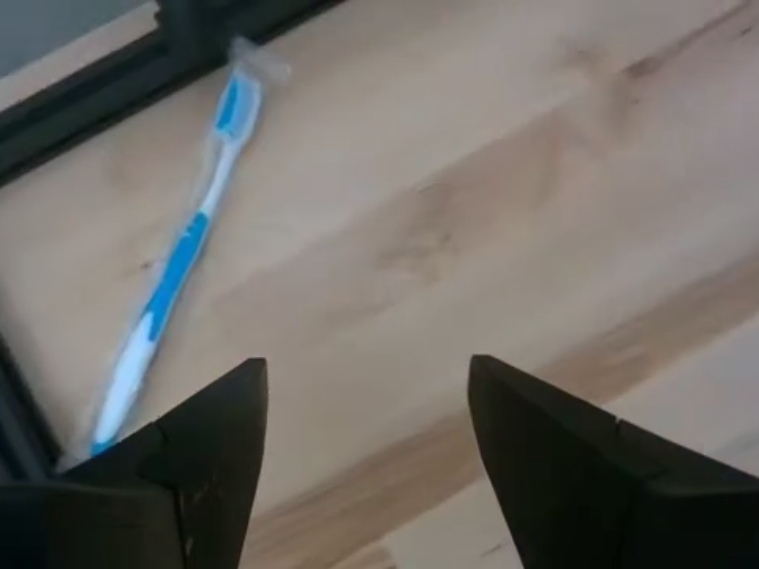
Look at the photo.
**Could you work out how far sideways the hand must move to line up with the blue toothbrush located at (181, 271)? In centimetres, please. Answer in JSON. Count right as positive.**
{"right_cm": -7.8}

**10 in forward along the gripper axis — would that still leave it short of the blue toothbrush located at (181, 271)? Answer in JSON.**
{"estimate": false}

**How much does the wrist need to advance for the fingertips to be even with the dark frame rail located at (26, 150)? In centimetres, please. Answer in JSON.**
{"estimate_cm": 14.0}

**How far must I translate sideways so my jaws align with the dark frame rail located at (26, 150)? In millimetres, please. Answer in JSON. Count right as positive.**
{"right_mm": -147}

